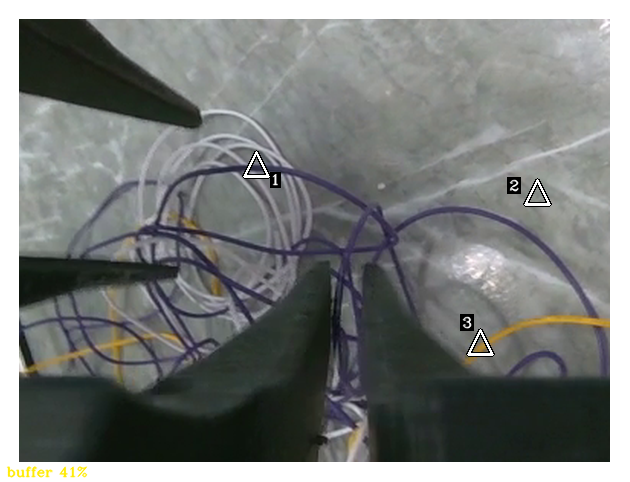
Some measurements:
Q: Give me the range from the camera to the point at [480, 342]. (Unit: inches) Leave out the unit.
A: 8.3
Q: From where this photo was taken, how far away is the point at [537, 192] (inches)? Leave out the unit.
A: 7.7
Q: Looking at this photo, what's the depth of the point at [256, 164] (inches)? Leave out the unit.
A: 10.4
